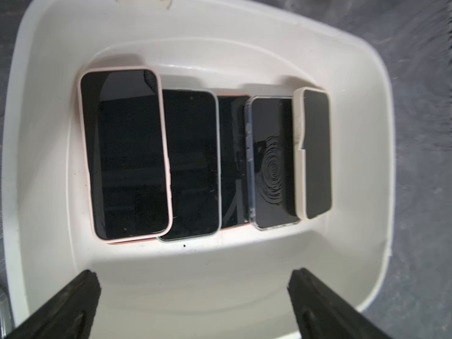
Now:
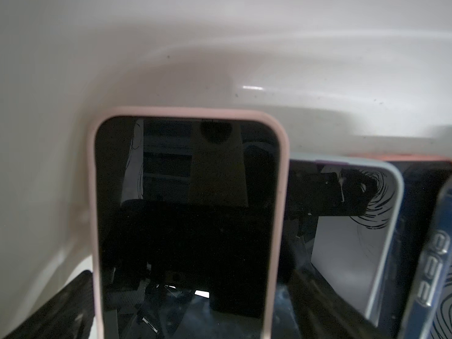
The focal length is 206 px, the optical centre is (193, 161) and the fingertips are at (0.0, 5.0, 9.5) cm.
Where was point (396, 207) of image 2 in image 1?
[220, 110]
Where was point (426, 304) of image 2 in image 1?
[249, 160]
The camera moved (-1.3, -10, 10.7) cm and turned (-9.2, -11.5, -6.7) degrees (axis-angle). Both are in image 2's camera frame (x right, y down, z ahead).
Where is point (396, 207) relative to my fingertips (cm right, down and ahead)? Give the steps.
Same point in image 1: (220, 110)
Lens distortion: small
Corrected for the turn = (220, 110) rotated by (9.2, 11.5, 6.7) degrees = (275, 76)
Parallax in y = 76 - 207 = -131 px
Pixels from centre = 76 - 161 = -85 px
Depth = (focal length · move down - pixels from centre · move ahead) / parallax = (206 · (-10) - (-85) · 10.7) / (-131) = (-2060 - (-909.5)) / (-131) = -1150.5 / (-131) = 8.8 cm
Right of the camera ≈ 8.7 cm
Down from the camera ≈ 1.8 cm
From the fingertips = (right, down, depth) - fingertips = (8.7, 1.8, 8.8) - (0.0, 5.0, 9.5) = (8.7, -3.2, -0.7) cm
Between the fingers? no
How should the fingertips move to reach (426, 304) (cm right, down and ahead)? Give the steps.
Same point in image 1: (249, 160)
Lens distortion: small
Corrected for the turn = (249, 160) rotated by (9.2, 11.5, 6.7) degrees = (299, 135)
Parallax in y = 135 - 304 = -169 px
Pixels from centre = 135 - 161 = -26 px
Depth = (focal length · move down - pixels from centre · move ahead) / parallax = (206 · (-10) - (-26) · 10.7) / (-169) = (-2060 - (-278.2)) / (-169) = -1781.8 / (-169) = 10.5 cm
Right of the camera ≈ 12.0 cm
Down from the camera ≈ 6.9 cm
From the fingertips = (right, down, depth) - fingertips = (12.0, 6.9, 10.5) - (0.0, 5.0, 9.5) = (12.0, 1.9, 1.0) cm
Between the fingers? no
